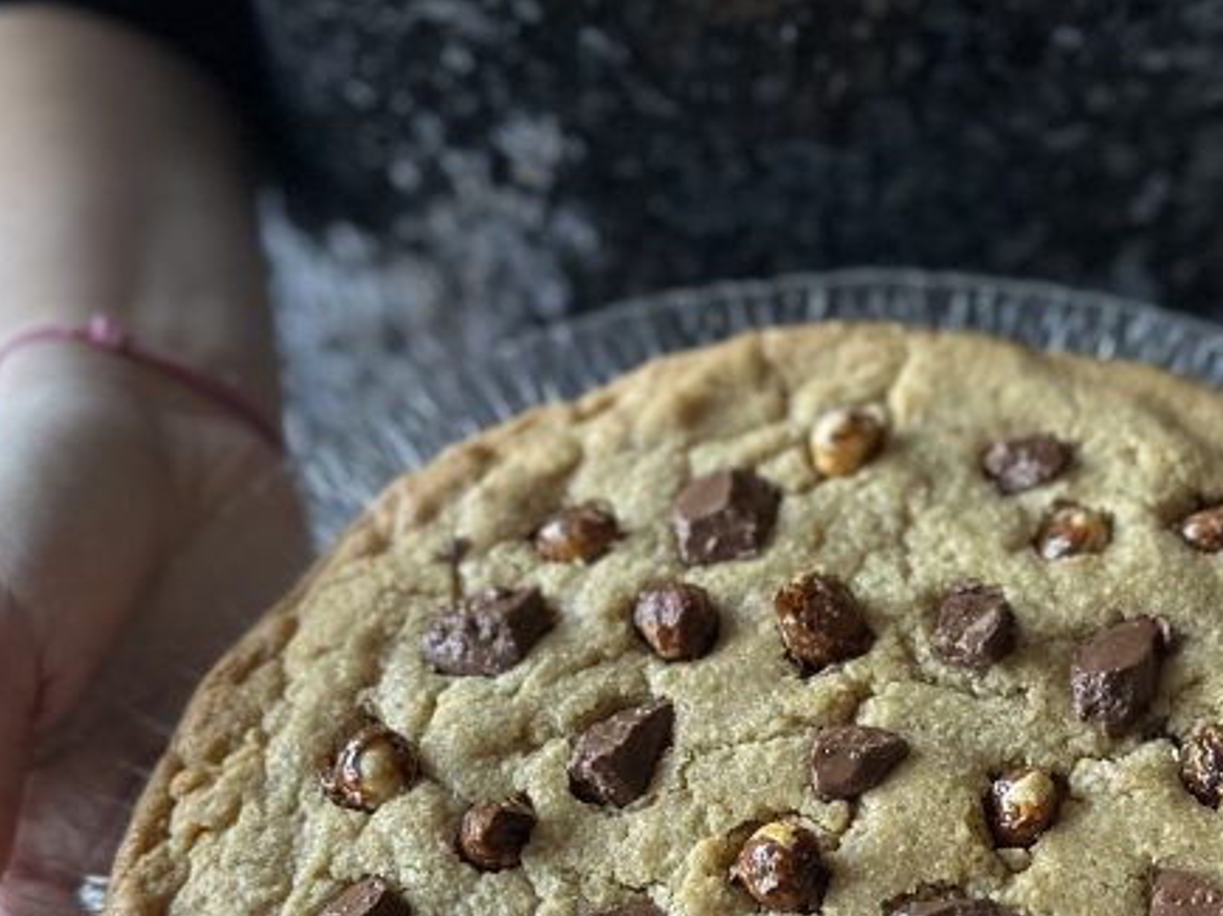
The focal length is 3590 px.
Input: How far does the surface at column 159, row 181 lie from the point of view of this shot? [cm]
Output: ~73.7 centimetres
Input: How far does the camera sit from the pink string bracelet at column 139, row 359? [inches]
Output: ~27.9 inches
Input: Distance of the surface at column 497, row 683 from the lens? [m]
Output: ~0.662 metres
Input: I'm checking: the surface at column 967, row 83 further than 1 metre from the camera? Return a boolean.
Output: false
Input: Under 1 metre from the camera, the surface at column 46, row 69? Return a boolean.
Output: true
